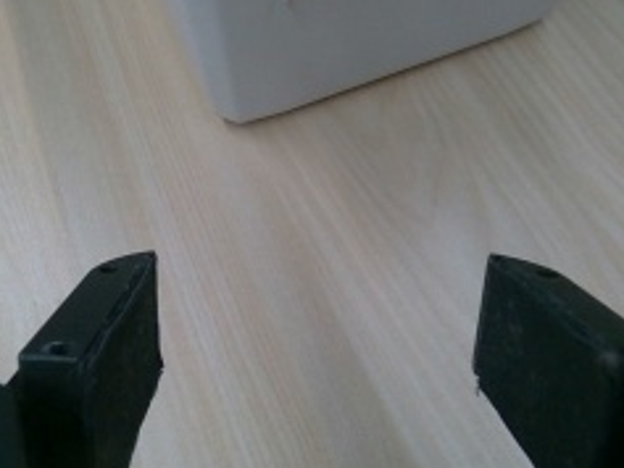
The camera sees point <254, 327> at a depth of 20.4 centimeters.
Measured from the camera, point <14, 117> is 24.2 centimeters away.
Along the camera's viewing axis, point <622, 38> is 26.5 centimeters out.
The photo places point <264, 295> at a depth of 20.9 centimeters.
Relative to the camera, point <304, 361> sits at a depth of 19.9 centimeters.
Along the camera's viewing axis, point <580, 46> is 26.3 centimeters out.
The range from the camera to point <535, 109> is 24.8 centimeters.
